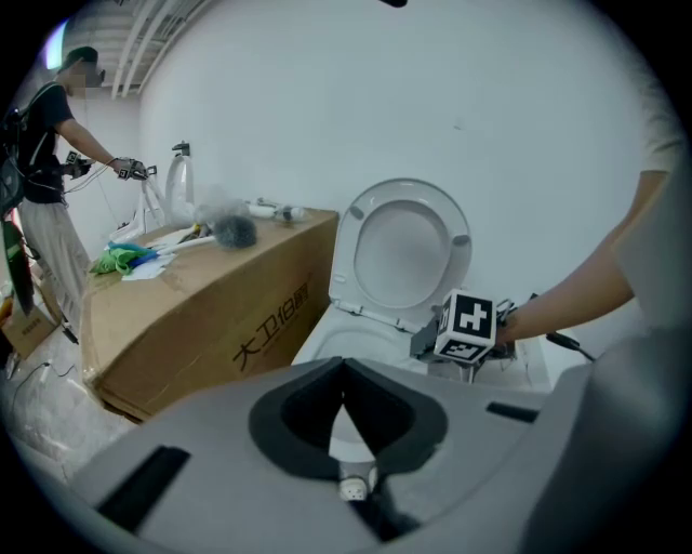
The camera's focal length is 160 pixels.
camera range to the bowl seen at 324,344 - 49 cm
farther of the spot at 357,339 and the spot at 213,171 - The spot at 213,171
the spot at 406,154 depth from viewpoint - 47 cm
the spot at 374,136 camera depth - 47 cm
distance from the bowl seen at 324,344 to the spot at 406,154 - 69 cm
the spot at 247,179 camera range - 73 cm
the spot at 227,201 distance to camera - 43 cm
dist the spot at 374,136 to the spot at 213,171 - 103 cm
